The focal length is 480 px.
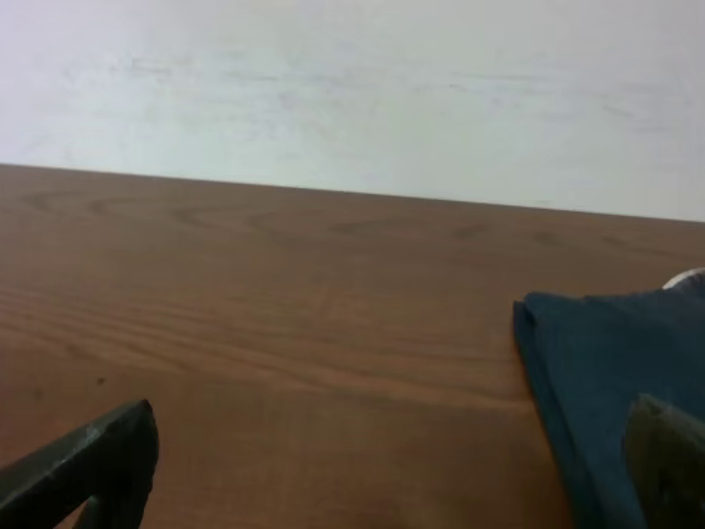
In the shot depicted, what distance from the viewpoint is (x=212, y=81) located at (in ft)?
1.957

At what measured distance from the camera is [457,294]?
425mm

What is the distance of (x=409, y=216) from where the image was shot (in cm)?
56.2

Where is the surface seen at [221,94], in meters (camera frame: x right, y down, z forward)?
(-0.162, -0.211, 0.603)

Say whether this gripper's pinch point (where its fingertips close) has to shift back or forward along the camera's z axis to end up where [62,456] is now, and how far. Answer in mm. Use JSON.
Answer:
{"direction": "back", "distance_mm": 21}

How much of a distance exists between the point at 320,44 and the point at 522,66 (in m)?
0.228

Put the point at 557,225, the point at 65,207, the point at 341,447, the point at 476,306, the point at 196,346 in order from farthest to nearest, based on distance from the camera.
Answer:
the point at 65,207 > the point at 557,225 > the point at 476,306 > the point at 196,346 > the point at 341,447

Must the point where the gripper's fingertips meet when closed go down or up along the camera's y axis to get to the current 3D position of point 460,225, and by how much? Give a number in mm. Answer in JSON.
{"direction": "up", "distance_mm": 79}

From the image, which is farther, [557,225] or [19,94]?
[19,94]

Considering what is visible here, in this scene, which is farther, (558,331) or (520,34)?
(520,34)

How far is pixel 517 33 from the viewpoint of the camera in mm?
496

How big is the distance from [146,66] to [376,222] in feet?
1.148

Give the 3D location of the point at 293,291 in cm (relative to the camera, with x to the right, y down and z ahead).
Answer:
(-5.2, 2.4, 43.2)

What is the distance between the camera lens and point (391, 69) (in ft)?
1.780

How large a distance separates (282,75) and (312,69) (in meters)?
0.038

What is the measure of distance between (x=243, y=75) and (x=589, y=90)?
403 mm

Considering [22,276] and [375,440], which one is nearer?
[375,440]

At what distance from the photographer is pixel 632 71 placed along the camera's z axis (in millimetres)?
488

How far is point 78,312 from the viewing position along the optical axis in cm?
41.1

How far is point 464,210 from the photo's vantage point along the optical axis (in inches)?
22.71

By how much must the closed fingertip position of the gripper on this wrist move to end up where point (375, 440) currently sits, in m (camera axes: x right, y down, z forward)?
(0.008, 0.074, 0.199)

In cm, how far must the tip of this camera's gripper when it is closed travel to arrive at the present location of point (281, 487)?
20.1

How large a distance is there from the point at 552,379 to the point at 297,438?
0.527 ft

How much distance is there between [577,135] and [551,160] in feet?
0.130

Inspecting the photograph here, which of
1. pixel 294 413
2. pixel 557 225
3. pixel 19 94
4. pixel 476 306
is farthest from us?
pixel 19 94

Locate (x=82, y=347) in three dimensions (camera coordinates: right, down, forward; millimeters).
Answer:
(-202, 62, 372)

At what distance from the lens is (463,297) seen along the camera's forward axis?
0.421 metres
